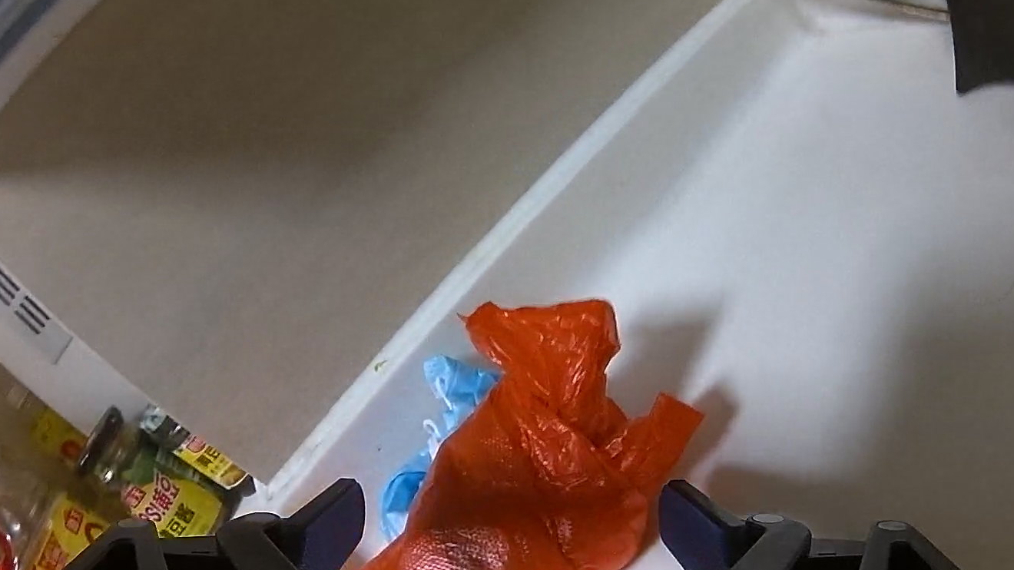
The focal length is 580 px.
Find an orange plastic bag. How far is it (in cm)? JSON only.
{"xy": [532, 504], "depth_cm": 15.8}
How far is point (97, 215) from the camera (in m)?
0.182
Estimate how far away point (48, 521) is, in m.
0.300
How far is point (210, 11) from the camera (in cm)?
18.0
